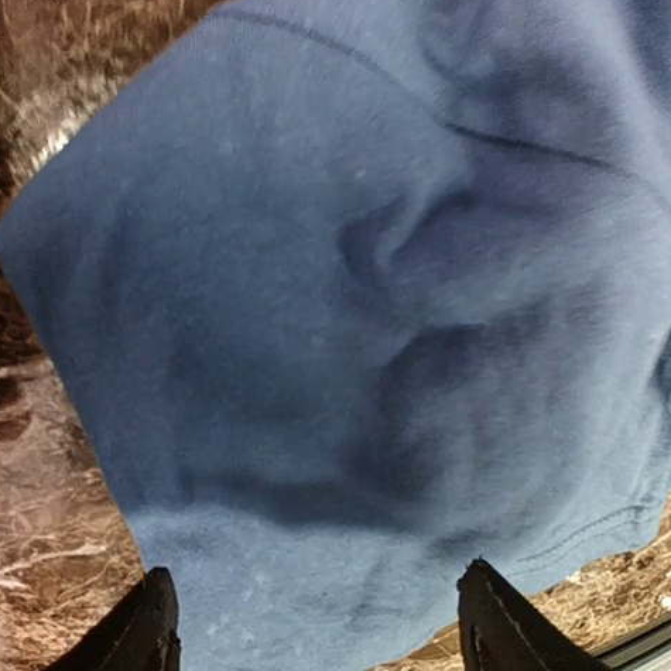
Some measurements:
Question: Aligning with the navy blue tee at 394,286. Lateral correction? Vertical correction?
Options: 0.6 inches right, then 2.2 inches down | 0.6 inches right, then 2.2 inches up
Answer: 0.6 inches right, then 2.2 inches up

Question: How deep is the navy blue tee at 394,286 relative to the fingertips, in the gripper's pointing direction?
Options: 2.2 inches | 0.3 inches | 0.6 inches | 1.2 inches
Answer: 1.2 inches

